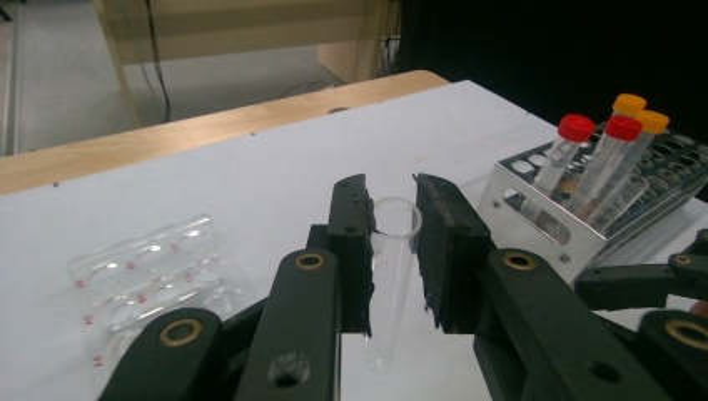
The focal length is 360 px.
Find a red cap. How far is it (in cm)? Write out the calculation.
Pixel: (576, 127)
Endpoints: (560, 122), (591, 133)
Apparent size = √((591 − 560)² + (133 − 122)²) = 33 px
Physical size ≈ 2.1 cm
Distance = focal length × physical size / apparent size = 360 × 2.1 / 33 = 22.9 cm
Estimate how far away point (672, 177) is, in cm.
32.3
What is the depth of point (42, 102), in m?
1.68
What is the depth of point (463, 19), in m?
1.20
